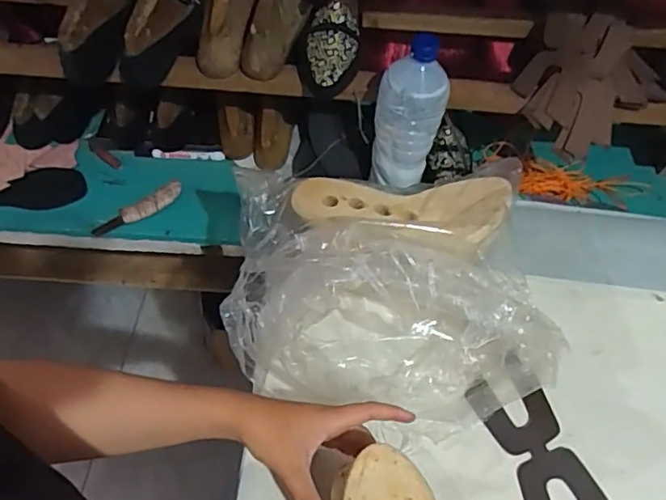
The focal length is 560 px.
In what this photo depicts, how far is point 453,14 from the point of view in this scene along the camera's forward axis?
878 millimetres

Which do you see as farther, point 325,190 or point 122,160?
point 122,160

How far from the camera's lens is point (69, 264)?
1.238 m

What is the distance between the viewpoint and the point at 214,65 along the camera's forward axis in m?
0.729

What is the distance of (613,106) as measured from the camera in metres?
0.750

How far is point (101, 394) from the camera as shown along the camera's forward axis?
416 millimetres

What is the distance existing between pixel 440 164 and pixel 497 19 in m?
0.234

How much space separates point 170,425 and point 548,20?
28.46 inches

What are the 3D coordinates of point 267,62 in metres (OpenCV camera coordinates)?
(-0.085, -0.245, 0.731)

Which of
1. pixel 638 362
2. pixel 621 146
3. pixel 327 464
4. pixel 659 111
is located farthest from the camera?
pixel 621 146

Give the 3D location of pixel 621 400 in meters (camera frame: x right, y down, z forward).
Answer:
(0.311, 0.161, 0.600)

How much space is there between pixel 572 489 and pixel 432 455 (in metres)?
0.142

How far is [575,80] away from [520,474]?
516mm

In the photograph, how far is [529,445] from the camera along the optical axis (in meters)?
0.566

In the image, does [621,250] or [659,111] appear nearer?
[621,250]

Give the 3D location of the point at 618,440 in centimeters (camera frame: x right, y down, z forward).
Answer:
(29.6, 19.7, 57.7)

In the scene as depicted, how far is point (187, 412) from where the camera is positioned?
1.455ft

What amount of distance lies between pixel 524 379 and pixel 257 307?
0.878 ft

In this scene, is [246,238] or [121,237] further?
[121,237]

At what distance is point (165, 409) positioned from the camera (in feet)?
1.435

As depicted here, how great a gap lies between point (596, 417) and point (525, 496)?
0.389 ft

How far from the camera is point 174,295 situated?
145.8 centimetres

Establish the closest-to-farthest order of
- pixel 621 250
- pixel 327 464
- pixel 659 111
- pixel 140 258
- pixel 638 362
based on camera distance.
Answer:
pixel 327 464 < pixel 638 362 < pixel 621 250 < pixel 659 111 < pixel 140 258
